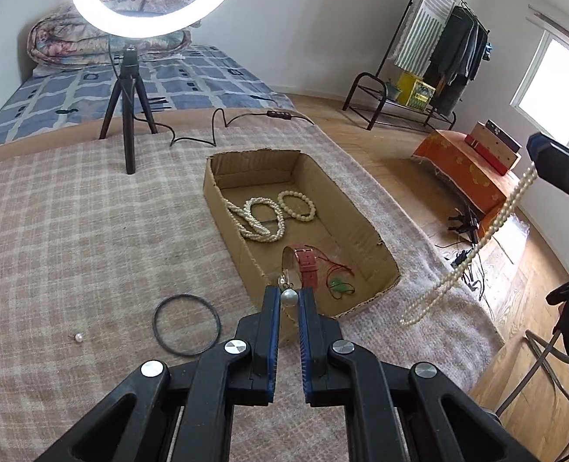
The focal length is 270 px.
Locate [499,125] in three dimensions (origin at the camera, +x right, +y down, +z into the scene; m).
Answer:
(2.312, -1.122, 2.028)

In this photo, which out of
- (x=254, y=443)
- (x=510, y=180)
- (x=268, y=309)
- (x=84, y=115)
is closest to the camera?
(x=268, y=309)

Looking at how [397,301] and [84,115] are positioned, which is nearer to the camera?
[397,301]

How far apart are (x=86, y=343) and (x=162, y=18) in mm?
425

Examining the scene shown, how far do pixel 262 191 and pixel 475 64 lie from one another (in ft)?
8.31

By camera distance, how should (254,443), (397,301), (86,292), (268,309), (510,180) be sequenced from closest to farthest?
(268,309) < (254,443) < (86,292) < (397,301) < (510,180)

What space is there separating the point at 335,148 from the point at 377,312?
415mm

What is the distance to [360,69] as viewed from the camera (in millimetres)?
1975

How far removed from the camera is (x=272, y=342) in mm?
84

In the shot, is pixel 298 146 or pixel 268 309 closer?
pixel 268 309

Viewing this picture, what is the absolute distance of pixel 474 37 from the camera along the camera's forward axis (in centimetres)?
136.3

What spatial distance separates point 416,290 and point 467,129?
300.7cm

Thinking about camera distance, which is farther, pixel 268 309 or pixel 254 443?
pixel 254 443

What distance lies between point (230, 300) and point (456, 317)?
35.6 cm

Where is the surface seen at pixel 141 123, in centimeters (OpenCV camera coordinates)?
(-30.2, -22.5, 47.5)

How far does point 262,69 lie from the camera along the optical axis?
1.63m

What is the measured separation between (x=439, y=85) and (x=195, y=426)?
275.1cm

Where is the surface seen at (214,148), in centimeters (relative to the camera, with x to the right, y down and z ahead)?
(-13.2, -15.6, 48.0)

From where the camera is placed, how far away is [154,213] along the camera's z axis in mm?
334

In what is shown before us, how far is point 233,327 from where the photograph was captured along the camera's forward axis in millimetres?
267

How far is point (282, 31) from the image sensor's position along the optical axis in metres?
1.45

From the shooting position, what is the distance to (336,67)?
6.133ft

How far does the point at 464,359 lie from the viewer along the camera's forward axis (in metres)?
0.30
